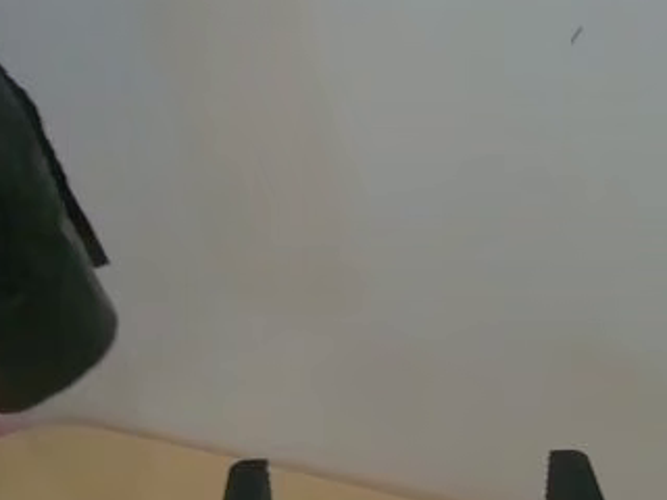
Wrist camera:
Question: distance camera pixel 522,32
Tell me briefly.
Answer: From the lens, pixel 522,32 is about 259 millimeters away.

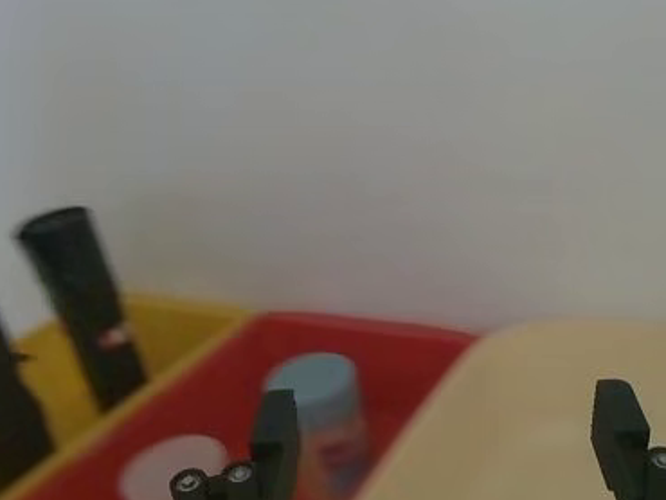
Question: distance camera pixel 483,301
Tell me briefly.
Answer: From the lens, pixel 483,301 is about 445 millimeters away.

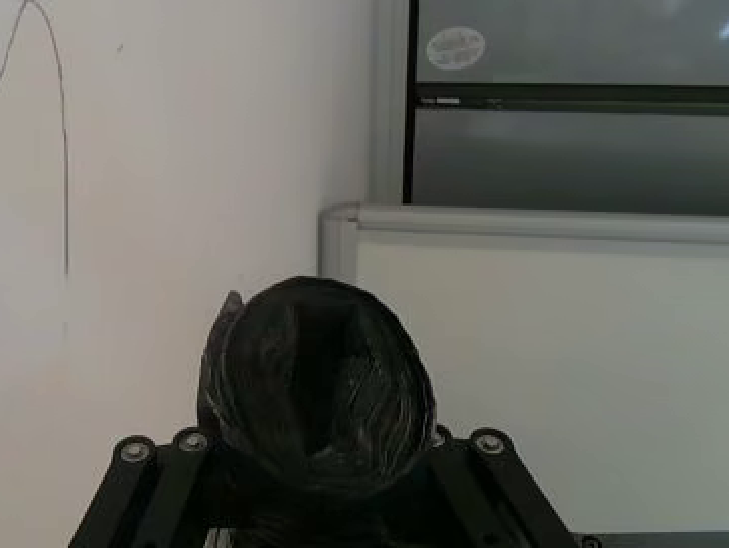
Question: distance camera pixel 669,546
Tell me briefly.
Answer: From the lens, pixel 669,546 is about 204 millimeters away.

